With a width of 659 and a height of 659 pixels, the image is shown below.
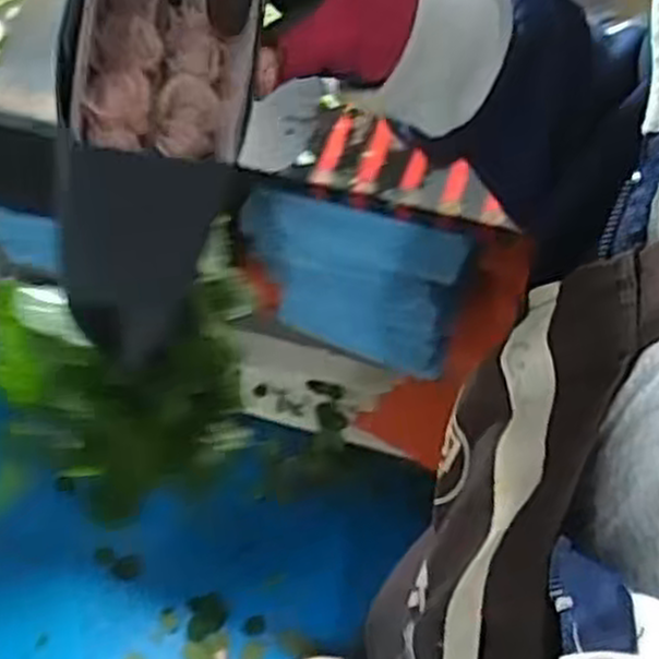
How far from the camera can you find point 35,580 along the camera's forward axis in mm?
1527

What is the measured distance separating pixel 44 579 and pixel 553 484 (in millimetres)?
1417

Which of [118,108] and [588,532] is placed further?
[118,108]

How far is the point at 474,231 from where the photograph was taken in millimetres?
1015

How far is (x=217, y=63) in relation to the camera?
0.393m

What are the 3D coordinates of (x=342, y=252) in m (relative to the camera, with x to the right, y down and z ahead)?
(0.017, -0.105, 1.193)

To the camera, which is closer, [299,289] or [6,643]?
[299,289]

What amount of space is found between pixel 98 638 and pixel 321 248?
79.0cm

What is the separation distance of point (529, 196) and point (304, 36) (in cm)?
18.8

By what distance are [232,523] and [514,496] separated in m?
1.304

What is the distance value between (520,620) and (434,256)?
33.71 inches

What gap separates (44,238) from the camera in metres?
1.430

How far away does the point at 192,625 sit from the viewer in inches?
58.04

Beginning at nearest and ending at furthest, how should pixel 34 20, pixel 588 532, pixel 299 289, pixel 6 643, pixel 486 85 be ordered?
pixel 588 532
pixel 486 85
pixel 34 20
pixel 299 289
pixel 6 643

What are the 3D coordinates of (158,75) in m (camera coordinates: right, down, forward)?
(-0.076, -0.112, 0.385)

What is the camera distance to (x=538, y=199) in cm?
48.3

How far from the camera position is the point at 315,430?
5.459 feet

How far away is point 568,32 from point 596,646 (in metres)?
0.327

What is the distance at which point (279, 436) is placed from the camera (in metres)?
1.701

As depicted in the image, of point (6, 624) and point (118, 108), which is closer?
point (118, 108)

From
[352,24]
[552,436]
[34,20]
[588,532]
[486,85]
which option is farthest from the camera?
[34,20]

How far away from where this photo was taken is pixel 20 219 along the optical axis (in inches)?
55.42

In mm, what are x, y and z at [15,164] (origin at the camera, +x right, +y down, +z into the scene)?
(-454, -239, 1254)
